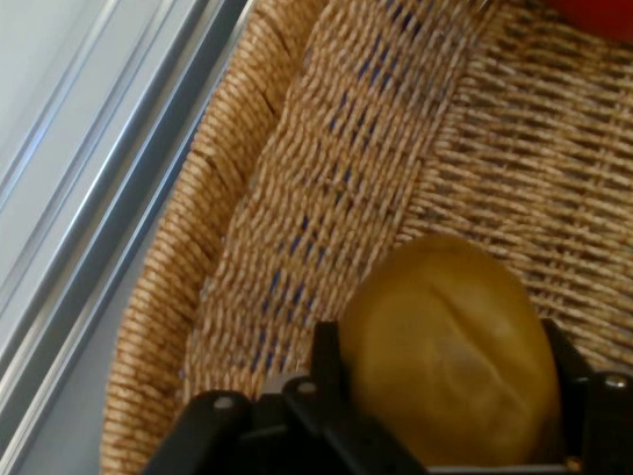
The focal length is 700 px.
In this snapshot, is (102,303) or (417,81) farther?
(102,303)

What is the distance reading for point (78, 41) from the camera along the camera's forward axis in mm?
342

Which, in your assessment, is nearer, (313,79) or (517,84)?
(313,79)

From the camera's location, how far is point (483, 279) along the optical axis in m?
0.159

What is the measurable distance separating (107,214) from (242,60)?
0.553 ft

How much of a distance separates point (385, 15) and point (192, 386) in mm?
133

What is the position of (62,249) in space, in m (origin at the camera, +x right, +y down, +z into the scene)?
(-0.117, 0.005, 0.322)

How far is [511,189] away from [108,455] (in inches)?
5.71

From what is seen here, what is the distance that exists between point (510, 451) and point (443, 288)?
0.036m

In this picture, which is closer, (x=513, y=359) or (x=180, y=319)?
(x=513, y=359)

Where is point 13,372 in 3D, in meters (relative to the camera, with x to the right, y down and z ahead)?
(-0.137, 0.061, 0.317)

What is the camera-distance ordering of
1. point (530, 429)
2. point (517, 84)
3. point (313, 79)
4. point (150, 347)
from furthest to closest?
point (517, 84), point (313, 79), point (150, 347), point (530, 429)

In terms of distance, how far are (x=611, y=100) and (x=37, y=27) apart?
26.5 centimetres

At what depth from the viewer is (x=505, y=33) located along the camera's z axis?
24.5 centimetres

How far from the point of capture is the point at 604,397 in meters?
0.127

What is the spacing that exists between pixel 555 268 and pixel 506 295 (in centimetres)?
7.0

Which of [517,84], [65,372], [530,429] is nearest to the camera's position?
[530,429]

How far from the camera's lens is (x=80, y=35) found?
34.2cm

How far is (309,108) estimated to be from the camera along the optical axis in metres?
0.218

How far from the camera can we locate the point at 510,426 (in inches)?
5.53

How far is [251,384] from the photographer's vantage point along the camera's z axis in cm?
21.5

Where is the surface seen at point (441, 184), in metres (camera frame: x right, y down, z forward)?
(0.042, -0.018, 0.236)

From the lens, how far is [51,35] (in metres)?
0.343
